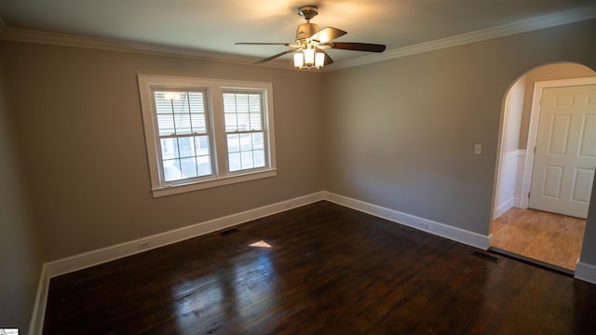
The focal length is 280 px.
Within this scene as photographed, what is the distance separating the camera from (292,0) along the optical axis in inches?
84.4

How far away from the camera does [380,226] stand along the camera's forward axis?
4.26 m

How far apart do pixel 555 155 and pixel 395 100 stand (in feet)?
9.20

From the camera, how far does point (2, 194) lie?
1.88 meters

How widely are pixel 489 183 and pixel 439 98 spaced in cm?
124

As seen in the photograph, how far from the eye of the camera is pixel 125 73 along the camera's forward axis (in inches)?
129

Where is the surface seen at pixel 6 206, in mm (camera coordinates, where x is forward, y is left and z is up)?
(1929, 2020, -267)

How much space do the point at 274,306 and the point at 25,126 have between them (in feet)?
9.95

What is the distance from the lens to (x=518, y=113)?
458 cm

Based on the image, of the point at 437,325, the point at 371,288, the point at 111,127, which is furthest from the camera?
the point at 111,127

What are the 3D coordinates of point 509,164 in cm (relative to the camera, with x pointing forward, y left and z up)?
(464, -353, 5)

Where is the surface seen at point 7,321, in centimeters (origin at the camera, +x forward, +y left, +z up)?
(158, 165, -87)

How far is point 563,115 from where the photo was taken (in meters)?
4.30

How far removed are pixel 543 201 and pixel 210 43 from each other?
5.72 m

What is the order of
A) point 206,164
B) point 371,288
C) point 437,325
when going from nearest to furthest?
point 437,325
point 371,288
point 206,164

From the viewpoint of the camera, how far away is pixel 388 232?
13.3 feet

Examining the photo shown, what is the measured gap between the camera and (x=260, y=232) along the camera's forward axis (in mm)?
4156

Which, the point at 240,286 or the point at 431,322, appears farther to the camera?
the point at 240,286

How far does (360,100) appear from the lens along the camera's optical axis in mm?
4656

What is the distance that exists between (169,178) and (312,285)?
2382 mm

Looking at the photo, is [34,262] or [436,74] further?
[436,74]

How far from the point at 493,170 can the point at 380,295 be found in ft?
6.73

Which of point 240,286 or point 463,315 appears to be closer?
point 463,315
